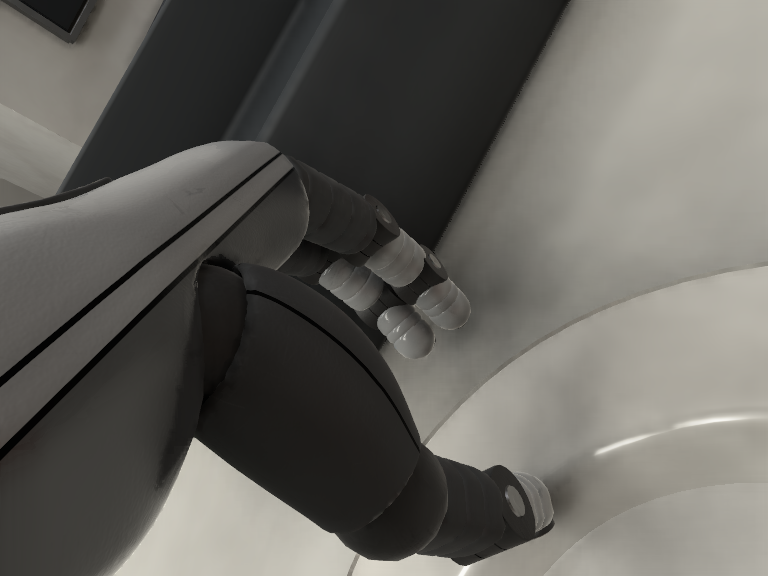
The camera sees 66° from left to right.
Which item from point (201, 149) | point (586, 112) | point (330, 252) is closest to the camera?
point (201, 149)

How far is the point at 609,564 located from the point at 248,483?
17.5 cm

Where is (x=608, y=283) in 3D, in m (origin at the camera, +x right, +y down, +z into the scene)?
(0.071, -0.001, 0.187)

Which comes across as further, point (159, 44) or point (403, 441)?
point (159, 44)

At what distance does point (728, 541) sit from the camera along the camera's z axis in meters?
0.133

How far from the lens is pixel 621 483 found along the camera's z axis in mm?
150

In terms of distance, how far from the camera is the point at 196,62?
1.409 feet

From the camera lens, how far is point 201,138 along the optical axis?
1.464 feet

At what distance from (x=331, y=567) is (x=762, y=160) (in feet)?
0.642

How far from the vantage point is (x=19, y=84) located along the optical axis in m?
2.604

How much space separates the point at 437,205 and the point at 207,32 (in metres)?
0.284

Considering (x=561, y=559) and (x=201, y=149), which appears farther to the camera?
(x=561, y=559)

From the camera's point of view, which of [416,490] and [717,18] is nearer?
[416,490]

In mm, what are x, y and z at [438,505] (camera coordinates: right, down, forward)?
(9, 38, 103)

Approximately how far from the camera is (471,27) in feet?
0.741

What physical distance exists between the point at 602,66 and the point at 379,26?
8.8cm

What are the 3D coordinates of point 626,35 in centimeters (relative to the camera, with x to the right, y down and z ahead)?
(9.2, -9.6, 22.4)

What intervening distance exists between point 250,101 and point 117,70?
285.4 centimetres

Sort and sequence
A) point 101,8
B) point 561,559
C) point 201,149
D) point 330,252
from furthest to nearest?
point 101,8 > point 330,252 > point 561,559 > point 201,149

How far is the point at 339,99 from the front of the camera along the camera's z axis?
203 millimetres

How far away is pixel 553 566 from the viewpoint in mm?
157

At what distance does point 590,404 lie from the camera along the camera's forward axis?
0.513 feet
